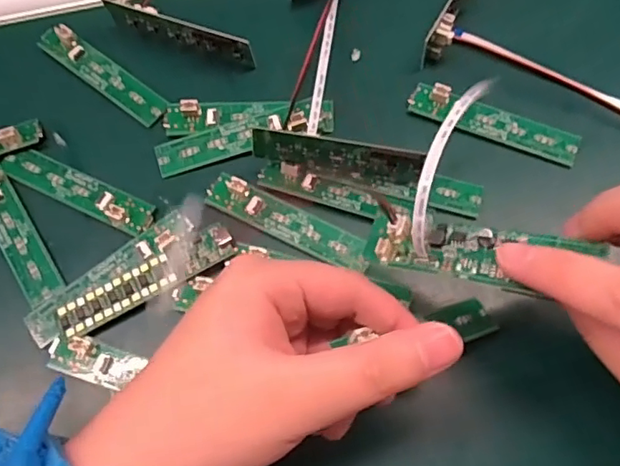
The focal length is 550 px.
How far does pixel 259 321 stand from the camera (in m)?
0.175

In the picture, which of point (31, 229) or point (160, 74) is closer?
point (31, 229)

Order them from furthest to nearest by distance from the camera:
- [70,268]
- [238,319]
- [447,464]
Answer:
[70,268], [447,464], [238,319]

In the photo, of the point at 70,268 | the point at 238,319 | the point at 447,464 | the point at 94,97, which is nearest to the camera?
the point at 238,319

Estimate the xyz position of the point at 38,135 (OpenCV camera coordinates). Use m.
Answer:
(-0.136, -0.049, 0.282)

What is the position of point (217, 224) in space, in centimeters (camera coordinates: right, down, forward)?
(-4.3, -0.4, 25.8)

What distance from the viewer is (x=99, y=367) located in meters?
0.239

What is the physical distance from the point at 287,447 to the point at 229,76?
0.199 metres

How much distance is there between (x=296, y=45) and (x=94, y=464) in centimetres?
22.6

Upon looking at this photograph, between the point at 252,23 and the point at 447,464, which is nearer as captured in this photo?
the point at 447,464

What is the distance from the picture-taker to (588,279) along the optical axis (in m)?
0.165

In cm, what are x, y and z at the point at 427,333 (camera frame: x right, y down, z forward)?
(3.5, 3.0, 16.5)

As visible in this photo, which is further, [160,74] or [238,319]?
[160,74]

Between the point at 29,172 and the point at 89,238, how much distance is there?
0.154ft

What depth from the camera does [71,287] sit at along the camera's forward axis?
0.255m

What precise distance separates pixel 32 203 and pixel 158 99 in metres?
0.080

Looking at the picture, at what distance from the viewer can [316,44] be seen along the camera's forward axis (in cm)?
28.1

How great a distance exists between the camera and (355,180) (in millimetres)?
266

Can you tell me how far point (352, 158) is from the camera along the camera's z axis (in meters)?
0.253

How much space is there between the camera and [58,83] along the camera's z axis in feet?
0.971

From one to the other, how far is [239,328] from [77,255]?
126 mm

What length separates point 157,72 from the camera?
11.63 inches

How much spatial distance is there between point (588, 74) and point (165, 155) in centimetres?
21.9
